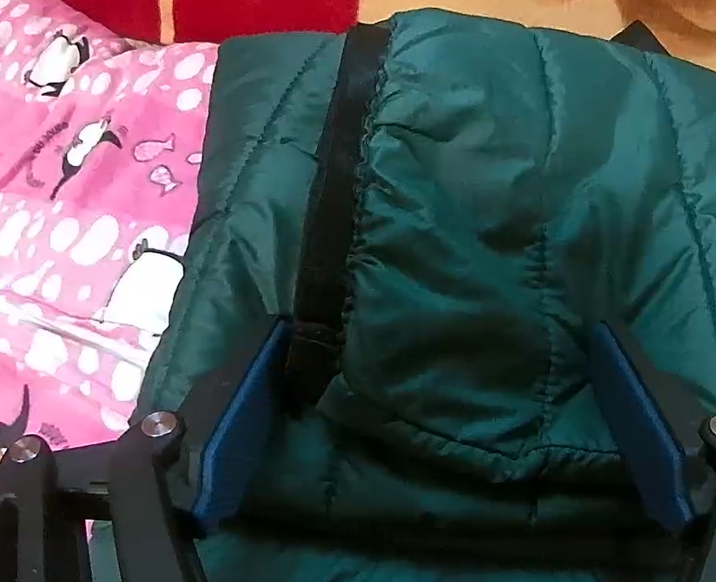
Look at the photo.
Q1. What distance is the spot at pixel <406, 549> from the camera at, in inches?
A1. 4.1 inches

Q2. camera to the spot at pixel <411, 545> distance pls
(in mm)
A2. 105 millimeters

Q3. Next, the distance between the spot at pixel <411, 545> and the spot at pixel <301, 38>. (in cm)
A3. 16.5 centimeters

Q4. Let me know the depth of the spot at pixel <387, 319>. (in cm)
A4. 10.0 centimeters

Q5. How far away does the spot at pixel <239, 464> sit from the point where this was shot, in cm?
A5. 8.7 centimeters

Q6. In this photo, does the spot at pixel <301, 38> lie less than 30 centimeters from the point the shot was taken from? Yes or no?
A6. Yes

